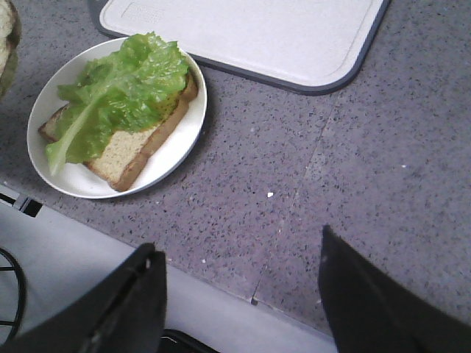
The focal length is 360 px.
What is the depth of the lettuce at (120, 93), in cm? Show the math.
Actual span: about 14.0 cm
Opposite edges: (56, 132), (183, 56)
Apparent span = sqrt((183 - 56)^2 + (132 - 56)^2) = 148 px
Distance = focal length * actual span / apparent span = 360 * 14.0 / 148 = 34.1 cm
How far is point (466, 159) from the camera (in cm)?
29.8
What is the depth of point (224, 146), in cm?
34.2
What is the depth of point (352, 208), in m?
0.298
